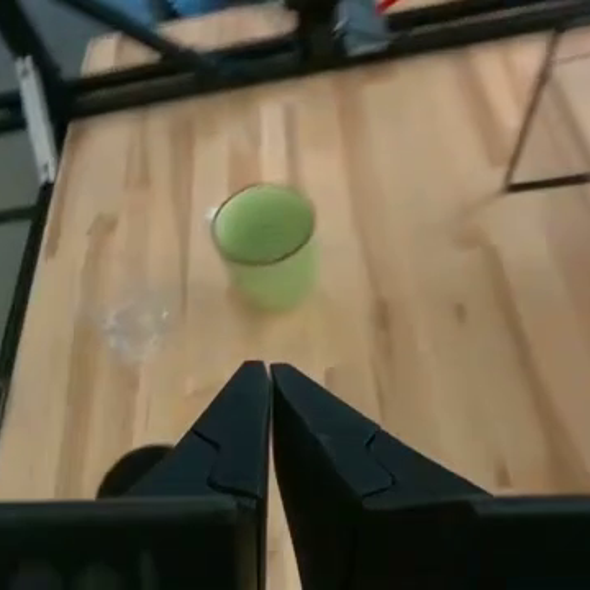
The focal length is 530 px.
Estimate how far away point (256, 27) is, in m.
0.777
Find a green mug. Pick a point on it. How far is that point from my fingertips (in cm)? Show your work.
Where the fingertips would meet: at (279, 385), depth ≈ 10.9 cm
Green mug: at (261, 226), depth ≈ 47.8 cm
Ahead = object depth - fingertip depth = 47.8 - 10.9 = 36.9 cm
Right of the fingertips ≈ 2.0 cm
Down from the fingertips ≈ -7.9 cm
Total distance = √(ahead² + right² + down²) = √(36.9² + 2.0² + (-7.9)²) = 37.8 cm
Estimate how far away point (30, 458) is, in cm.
49.8
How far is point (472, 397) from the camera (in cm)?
44.2
